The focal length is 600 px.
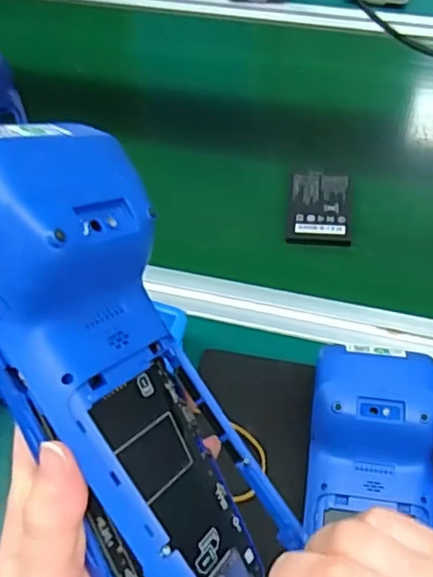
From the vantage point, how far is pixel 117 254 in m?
0.239

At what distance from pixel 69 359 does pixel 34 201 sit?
5.8 centimetres

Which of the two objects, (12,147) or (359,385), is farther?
(359,385)

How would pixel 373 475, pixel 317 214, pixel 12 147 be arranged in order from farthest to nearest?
pixel 317 214
pixel 373 475
pixel 12 147

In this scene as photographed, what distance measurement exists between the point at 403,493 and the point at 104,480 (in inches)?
8.93

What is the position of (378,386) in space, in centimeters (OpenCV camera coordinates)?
(10.4, 6.3, 37.8)

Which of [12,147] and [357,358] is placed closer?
[12,147]

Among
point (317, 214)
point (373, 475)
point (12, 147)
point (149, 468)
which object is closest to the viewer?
point (12, 147)

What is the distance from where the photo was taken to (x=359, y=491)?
0.370 meters

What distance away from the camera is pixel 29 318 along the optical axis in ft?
0.709

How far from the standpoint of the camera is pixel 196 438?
11.06 inches

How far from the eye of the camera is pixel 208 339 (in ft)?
1.597

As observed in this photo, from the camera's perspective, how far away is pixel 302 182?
0.564 metres

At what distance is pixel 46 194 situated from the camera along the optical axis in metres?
0.211

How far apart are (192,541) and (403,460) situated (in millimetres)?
175

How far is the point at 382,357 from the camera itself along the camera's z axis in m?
0.392

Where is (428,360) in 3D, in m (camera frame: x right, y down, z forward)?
(0.143, 0.048, 0.396)

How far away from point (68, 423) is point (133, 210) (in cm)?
8.7

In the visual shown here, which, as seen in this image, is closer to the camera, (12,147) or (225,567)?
(12,147)

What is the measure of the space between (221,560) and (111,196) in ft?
0.540

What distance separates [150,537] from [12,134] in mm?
153

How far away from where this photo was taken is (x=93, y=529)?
22.0cm

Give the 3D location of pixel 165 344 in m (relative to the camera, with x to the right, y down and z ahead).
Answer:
(-0.022, 0.025, 0.263)
